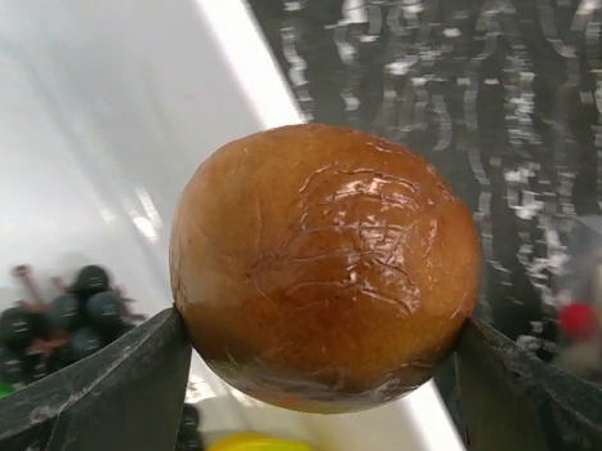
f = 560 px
A gripper closing on the brown roll needs an opening of about 72 millimeters.
